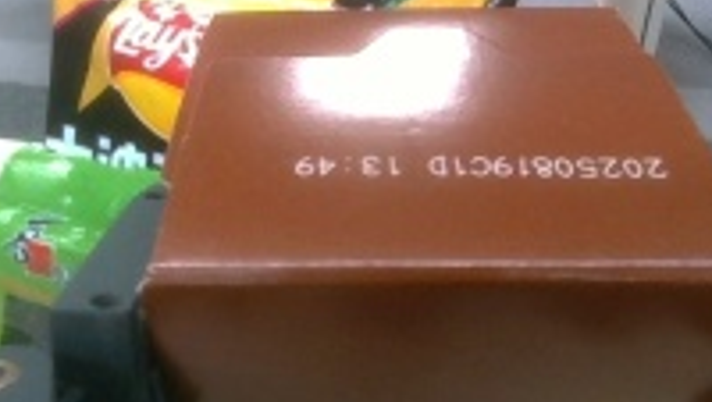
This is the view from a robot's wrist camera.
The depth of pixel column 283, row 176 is 77 mm.
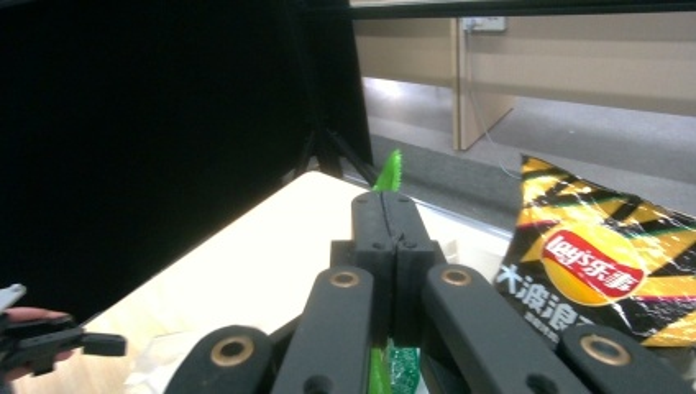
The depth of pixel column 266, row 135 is 1523 mm.
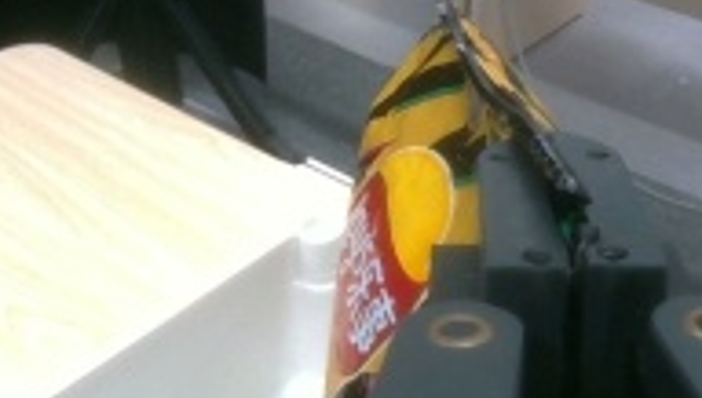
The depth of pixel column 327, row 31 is 2067 mm.
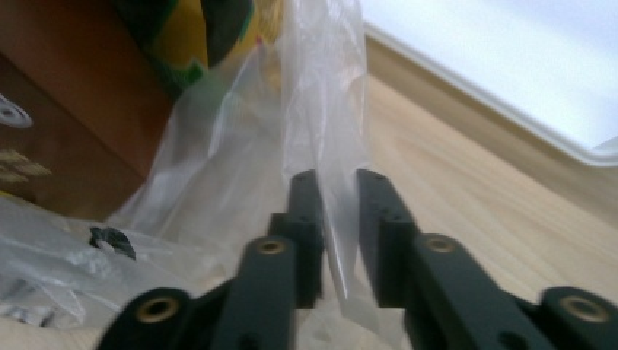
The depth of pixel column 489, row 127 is 186 mm.
